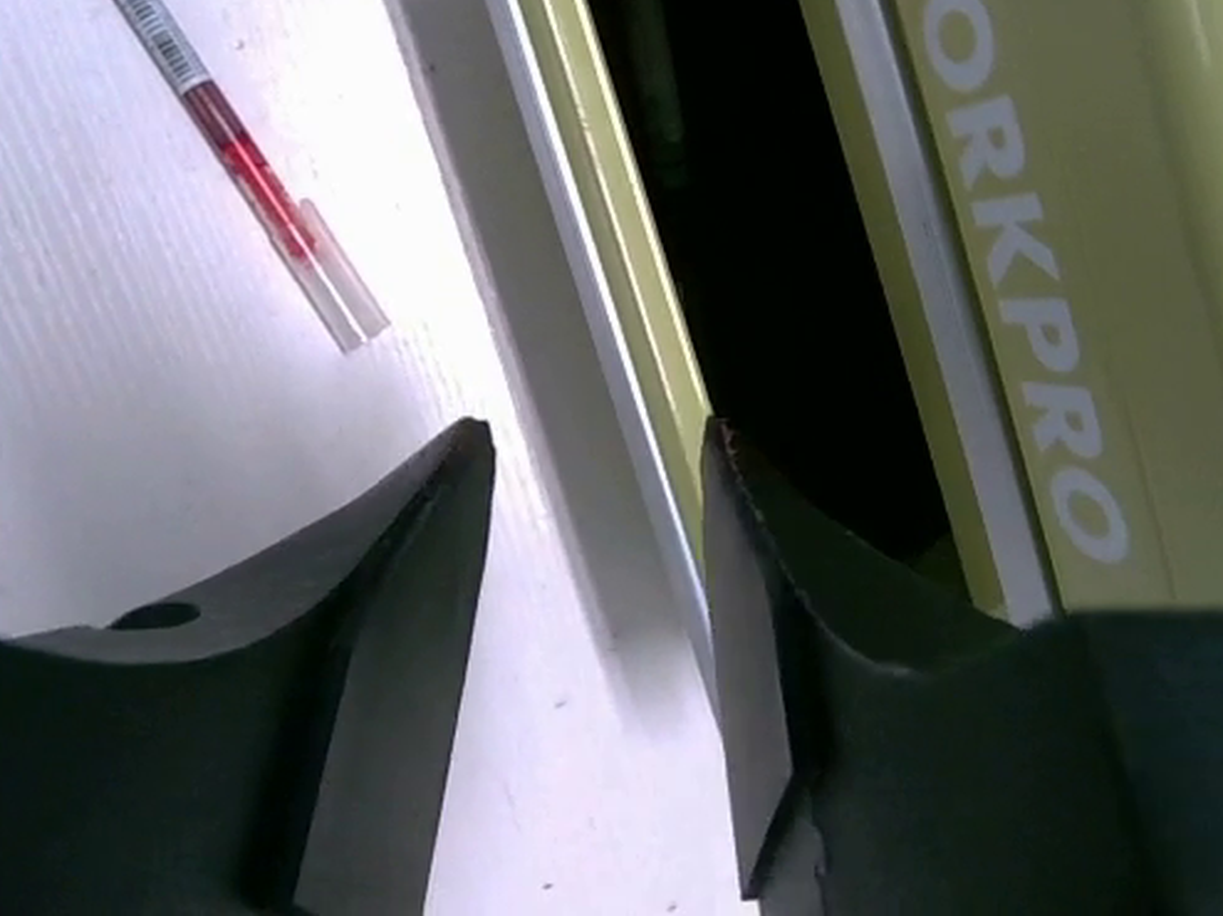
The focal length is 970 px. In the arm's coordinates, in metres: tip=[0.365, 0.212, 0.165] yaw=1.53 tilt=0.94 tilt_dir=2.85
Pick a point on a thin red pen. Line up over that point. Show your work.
Thin red pen: pixel (293, 224)
Spot straight below the gripper: (454, 395)
Offset right in the image ≈ -0.047 m
Offset up in the image ≈ 0.049 m
Image right, in the arm's axes = (cos(yaw), sin(yaw)) = (cos(1.53), sin(1.53)) = (0.041, 0.999)
Image up, in the arm's axes = (-sin(yaw), cos(yaw)) = (-0.999, 0.041)
Move = offset right × image right + offset up × image up = -0.047 × (0.041, 0.999) + 0.049 × (-0.999, 0.041) = (-0.051, -0.045) m
New position = tip + move = (0.365, 0.212) + (-0.051, -0.045) = (0.314, 0.167) m
Length of the move = √((-0.051)² + (-0.045)²) = 0.068 m
Lined up before moving (within 0.02 m)? 0.068 ≥ 0.02, so no
